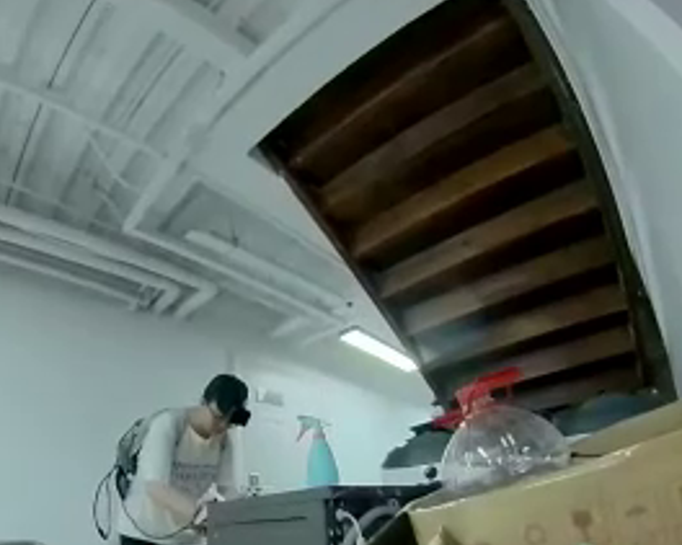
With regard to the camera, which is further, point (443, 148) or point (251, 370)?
point (251, 370)

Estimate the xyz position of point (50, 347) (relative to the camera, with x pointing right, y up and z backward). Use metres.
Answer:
(-1.699, -0.312, -1.966)

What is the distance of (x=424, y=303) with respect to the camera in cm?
227.7

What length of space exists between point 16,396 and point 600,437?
2.558 metres

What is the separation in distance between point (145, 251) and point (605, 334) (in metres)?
2.727

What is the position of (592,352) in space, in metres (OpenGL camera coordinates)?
(1.435, -0.357, -2.013)

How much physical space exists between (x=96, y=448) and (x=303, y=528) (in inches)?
71.19

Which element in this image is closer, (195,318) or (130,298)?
(130,298)

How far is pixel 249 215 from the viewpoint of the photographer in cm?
247.7

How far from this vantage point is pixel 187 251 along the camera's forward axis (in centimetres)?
223.4

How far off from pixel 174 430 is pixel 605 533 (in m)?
1.555

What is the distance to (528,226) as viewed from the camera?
183.9 cm

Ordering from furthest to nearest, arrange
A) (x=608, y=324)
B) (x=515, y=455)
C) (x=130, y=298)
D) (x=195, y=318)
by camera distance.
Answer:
1. (x=195, y=318)
2. (x=130, y=298)
3. (x=608, y=324)
4. (x=515, y=455)

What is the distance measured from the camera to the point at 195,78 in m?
1.794

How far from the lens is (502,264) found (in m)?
2.050

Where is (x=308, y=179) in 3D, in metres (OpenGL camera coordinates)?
(-0.160, 0.477, -2.092)

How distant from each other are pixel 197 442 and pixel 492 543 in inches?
56.04

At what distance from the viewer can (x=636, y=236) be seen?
6.505ft

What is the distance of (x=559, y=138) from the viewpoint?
166.5 cm

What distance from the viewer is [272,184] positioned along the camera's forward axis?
2058 millimetres

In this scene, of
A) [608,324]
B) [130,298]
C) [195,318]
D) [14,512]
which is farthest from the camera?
[195,318]

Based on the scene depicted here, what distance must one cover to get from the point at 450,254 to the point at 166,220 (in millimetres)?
1628

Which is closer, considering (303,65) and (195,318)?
(303,65)
